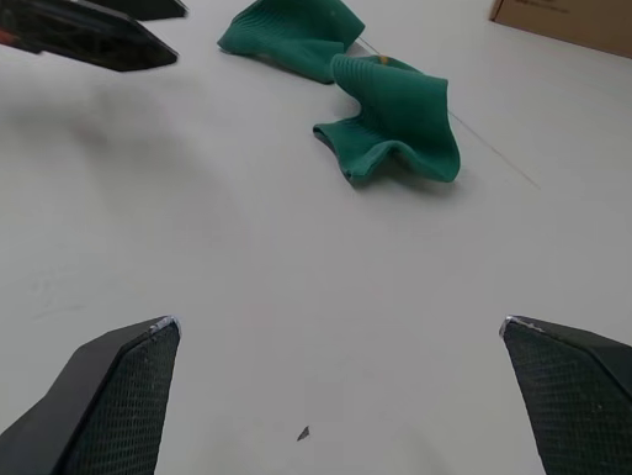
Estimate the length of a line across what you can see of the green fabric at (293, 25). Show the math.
Real span ≈ 9.5 cm
Edges: (246, 10), (351, 44)
Apparent span = √((351 - 246)² + (44 - 10)²) = 110 px
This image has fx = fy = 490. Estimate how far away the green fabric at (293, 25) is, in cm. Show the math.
Distance from the camera = focal length · real span / apparent span = 490 · 9.5 / 110 = 42.3 cm
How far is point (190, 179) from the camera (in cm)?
29.1
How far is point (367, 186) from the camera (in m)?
0.307
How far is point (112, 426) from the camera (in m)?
0.069
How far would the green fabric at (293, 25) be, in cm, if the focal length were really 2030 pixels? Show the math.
Distance from the camera = focal length · real span / apparent span = 2030 · 9.5 / 110 = 175.3 cm
